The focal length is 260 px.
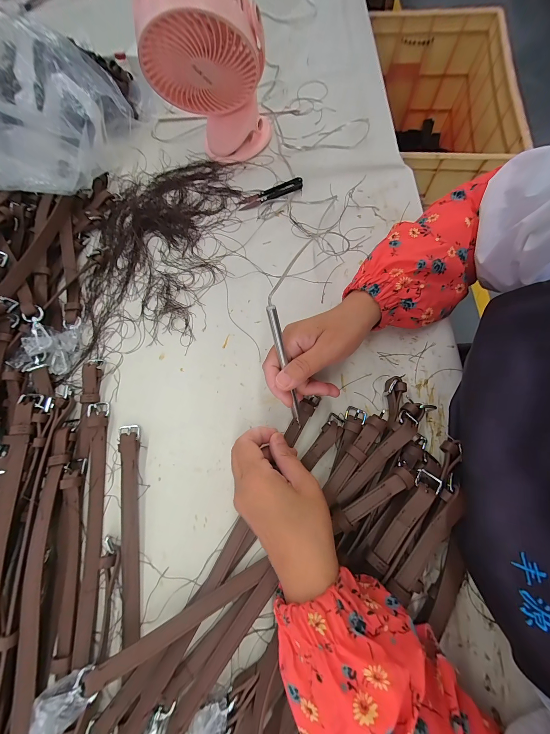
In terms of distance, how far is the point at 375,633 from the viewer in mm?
176

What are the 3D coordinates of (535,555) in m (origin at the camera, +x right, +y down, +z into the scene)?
(0.166, 0.121, 0.165)

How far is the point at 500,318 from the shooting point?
0.689 feet

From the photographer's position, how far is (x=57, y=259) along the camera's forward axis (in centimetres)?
35.8

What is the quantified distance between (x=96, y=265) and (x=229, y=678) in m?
0.490

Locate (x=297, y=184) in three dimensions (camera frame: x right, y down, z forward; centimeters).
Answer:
(3.4, -27.0, 38.1)

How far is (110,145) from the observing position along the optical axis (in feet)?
1.272

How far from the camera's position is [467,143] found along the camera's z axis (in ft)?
3.330

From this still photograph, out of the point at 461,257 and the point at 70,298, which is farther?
the point at 70,298

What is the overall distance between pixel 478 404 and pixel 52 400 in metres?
0.436

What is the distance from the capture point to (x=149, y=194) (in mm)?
391

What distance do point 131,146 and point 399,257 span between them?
46.7 cm

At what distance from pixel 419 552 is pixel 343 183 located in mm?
474

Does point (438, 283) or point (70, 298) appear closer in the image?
point (438, 283)

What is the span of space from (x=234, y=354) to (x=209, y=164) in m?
0.313

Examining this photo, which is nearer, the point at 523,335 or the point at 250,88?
the point at 523,335

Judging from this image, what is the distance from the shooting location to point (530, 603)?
0.526 ft

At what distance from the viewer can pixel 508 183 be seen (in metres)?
0.245

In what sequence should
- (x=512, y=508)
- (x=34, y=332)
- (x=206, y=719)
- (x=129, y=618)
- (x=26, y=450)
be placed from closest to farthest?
(x=512, y=508) < (x=206, y=719) < (x=129, y=618) < (x=26, y=450) < (x=34, y=332)

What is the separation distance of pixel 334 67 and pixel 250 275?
458mm

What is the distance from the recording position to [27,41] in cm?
32.6

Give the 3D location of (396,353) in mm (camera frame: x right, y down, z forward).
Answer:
(147, -16, 311)

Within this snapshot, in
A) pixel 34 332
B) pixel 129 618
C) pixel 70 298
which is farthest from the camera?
pixel 70 298
